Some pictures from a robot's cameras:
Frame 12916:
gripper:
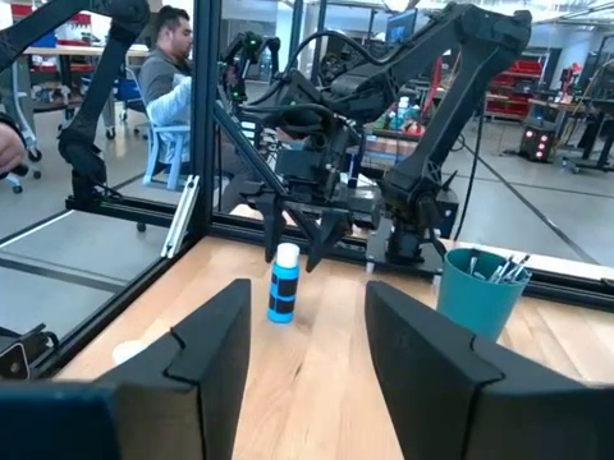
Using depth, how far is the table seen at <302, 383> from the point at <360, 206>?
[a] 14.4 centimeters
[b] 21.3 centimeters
[b] 21.3 centimeters
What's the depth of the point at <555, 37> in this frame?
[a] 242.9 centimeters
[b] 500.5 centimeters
[b] 500.5 centimeters
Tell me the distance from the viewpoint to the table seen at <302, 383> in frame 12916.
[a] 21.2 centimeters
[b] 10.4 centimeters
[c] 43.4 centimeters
[c] 43.4 centimeters
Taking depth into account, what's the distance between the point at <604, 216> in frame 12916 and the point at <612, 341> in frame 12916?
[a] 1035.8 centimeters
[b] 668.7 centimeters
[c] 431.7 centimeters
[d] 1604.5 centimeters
[c] 431.7 centimeters
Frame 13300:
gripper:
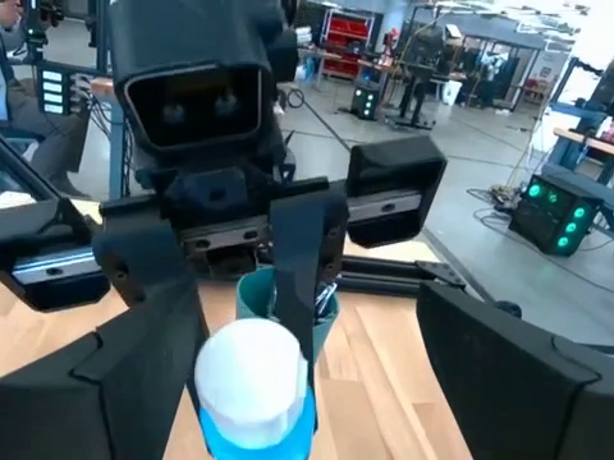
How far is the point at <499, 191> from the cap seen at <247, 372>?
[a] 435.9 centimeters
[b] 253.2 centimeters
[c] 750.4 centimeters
[a] 435.9 centimeters
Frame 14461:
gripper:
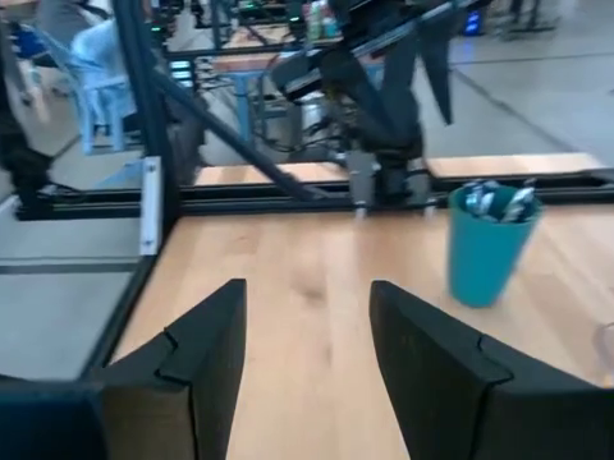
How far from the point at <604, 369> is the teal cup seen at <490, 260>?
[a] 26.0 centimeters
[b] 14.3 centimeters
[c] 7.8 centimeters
[b] 14.3 centimeters
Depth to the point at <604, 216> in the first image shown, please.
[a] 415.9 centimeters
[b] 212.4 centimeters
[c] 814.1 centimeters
[a] 415.9 centimeters
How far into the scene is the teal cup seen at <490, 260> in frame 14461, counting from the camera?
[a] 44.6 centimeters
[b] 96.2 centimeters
[a] 44.6 centimeters
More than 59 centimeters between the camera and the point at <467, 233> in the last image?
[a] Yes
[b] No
[b] No
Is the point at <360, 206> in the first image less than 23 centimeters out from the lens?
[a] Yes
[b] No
[b] No
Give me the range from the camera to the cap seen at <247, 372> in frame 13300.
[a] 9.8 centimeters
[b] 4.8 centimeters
[a] 9.8 centimeters
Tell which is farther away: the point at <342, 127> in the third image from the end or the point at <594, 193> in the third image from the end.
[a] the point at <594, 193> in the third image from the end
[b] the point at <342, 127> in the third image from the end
[a] the point at <594, 193> in the third image from the end
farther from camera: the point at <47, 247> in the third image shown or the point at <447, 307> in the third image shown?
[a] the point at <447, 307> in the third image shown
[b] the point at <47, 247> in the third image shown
[b] the point at <47, 247> in the third image shown
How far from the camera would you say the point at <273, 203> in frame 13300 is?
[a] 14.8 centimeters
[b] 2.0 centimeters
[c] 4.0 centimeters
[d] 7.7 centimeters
[a] 14.8 centimeters
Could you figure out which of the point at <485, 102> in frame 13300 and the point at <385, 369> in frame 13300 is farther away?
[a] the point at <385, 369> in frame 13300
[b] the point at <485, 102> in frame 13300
[b] the point at <485, 102> in frame 13300
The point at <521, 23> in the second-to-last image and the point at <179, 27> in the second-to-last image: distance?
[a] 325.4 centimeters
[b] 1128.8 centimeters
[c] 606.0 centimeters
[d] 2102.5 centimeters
[c] 606.0 centimeters
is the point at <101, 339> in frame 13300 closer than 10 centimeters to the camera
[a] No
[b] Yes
[b] Yes
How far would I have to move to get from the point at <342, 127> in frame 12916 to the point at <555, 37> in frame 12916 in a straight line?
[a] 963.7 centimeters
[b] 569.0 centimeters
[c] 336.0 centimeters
[b] 569.0 centimeters
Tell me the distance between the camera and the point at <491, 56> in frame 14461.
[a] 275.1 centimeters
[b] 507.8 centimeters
[b] 507.8 centimeters
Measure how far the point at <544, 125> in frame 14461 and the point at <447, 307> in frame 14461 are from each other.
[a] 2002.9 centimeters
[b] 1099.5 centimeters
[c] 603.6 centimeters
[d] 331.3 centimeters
[d] 331.3 centimeters
